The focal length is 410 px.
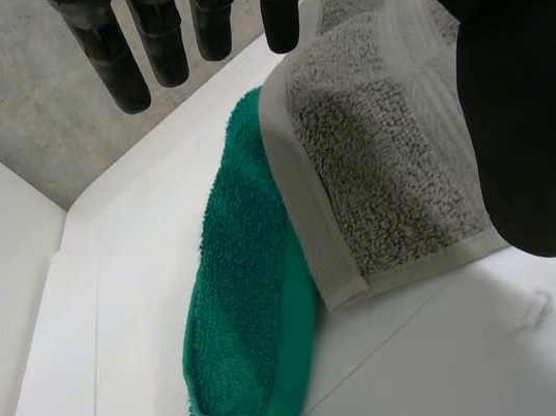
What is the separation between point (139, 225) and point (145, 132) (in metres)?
0.286

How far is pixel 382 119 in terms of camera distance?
18.2cm

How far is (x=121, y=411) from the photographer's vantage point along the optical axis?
8.32 inches

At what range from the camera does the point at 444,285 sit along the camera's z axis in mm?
146

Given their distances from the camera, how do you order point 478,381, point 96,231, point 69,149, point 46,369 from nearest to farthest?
point 478,381 → point 46,369 → point 96,231 → point 69,149

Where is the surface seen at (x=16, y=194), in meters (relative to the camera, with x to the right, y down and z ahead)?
(-0.332, -0.018, 0.523)

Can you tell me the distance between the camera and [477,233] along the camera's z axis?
0.494 ft

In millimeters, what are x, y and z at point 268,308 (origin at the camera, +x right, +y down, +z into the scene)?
(-4, 42, 168)

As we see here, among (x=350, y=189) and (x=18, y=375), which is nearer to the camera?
(x=350, y=189)

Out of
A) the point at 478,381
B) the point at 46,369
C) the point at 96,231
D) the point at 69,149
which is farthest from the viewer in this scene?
the point at 69,149

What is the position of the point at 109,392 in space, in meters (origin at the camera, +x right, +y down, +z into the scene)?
(-0.093, 0.102, 0.228)

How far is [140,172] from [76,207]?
146 mm

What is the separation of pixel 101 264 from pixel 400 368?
0.300m

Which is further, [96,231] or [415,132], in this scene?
[96,231]

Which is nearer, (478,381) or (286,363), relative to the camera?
(478,381)

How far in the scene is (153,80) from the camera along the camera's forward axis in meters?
0.596

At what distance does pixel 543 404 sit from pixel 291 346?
0.086 meters

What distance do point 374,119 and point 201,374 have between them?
0.130 meters

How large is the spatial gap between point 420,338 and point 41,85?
1.920ft

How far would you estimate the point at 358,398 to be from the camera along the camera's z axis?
13.8cm

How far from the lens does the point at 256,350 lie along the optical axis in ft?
0.527

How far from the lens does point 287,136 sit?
19.4 centimetres

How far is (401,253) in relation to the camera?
0.525 ft
